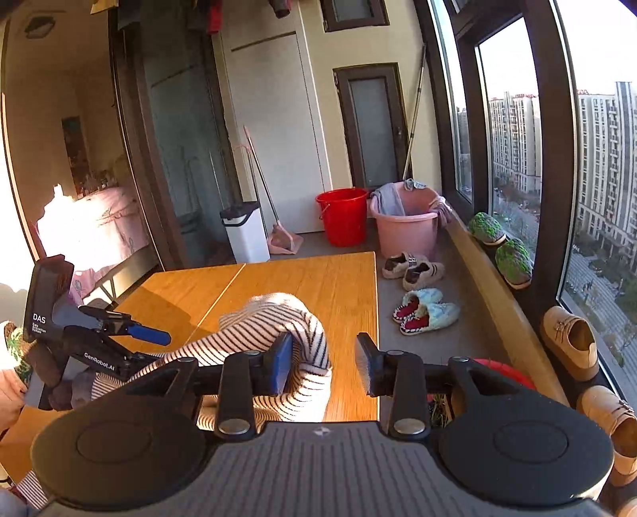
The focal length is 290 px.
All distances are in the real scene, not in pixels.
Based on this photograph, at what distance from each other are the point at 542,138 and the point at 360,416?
0.779 m

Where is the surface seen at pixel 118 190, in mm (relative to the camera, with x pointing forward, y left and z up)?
(1521, 1296, 537)

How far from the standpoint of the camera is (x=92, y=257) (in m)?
1.395

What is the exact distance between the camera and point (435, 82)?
1.577 metres

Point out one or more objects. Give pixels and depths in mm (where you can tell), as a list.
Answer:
- pink tub [406,227]: 1485 mm
- white bin [245,235]: 1691 mm
- garment [275,322]
- red bucket [342,217]: 1791 mm

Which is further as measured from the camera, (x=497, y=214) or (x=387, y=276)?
(x=387, y=276)

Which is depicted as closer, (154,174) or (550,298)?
(550,298)

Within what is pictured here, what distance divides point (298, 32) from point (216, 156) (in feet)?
3.525

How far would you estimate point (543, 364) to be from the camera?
0.606m

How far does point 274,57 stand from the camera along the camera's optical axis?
5.433ft

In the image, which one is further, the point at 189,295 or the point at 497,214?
the point at 497,214

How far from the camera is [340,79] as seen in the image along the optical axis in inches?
67.64

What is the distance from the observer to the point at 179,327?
0.436m

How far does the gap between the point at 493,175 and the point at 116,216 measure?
2.120 meters

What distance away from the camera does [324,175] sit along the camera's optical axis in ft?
6.621

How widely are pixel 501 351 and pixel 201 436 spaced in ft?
3.328

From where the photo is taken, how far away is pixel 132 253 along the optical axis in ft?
5.769

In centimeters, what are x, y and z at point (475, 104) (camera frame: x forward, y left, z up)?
(107.7, -68.5, 77.4)
